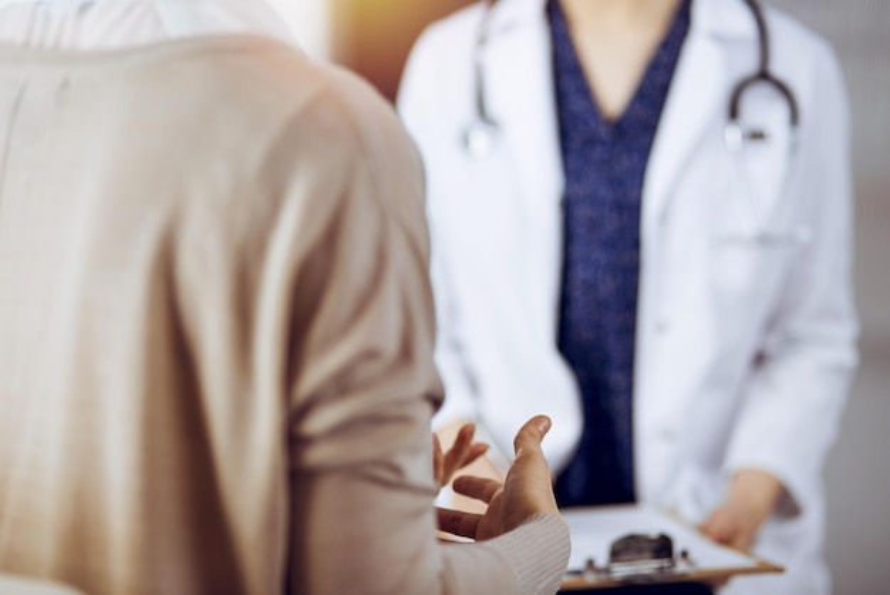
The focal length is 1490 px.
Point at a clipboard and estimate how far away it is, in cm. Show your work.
Location: (650, 548)
Opposite edges: (573, 543), (781, 568)
Size in the image = √((781 - 573)² + (568 - 543)²) = 209 px
Physical size ≈ 20.8 cm
Distance = focal length · physical size / size in the image = 1490 · 20.8 / 209 = 148.3 cm
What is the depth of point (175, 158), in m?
1.01
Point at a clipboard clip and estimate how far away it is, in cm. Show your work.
Location: (640, 560)
Opposite edges: (585, 567), (688, 554)
Size in the image = √((688 - 585)² + (567 - 554)²) = 104 px
Physical size ≈ 10.2 cm
Distance = focal length · physical size / size in the image = 1490 · 10.2 / 104 = 146.1 cm
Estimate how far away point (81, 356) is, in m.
1.02
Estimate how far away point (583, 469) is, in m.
1.94
